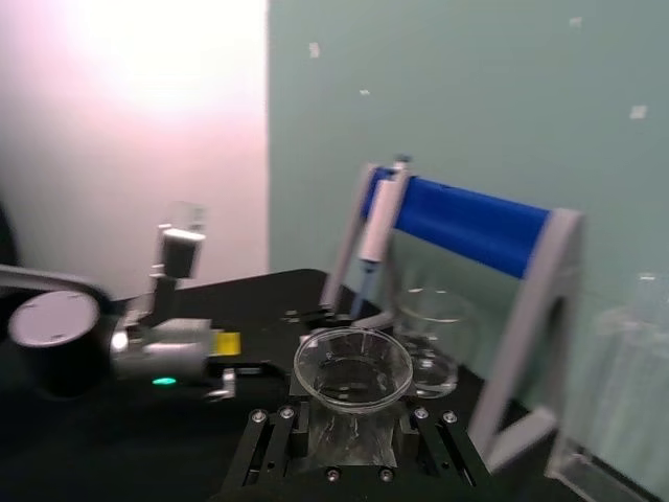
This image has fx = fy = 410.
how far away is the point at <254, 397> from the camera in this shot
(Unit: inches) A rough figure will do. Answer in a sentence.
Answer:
The range from the camera to the point at <254, 397> is 20 inches.
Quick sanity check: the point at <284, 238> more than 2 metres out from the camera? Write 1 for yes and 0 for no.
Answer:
0
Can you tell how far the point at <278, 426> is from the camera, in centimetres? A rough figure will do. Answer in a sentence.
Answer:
From the lens, the point at <278, 426> is about 14 centimetres away.
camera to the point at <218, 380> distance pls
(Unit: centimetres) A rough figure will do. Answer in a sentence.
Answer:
Relative to the camera, the point at <218, 380> sits at a depth of 37 centimetres.
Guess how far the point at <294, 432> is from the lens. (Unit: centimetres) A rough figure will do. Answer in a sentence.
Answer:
Measured from the camera, the point at <294, 432> is 14 centimetres away.
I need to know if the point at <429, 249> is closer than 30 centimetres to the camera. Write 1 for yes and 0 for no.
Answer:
0
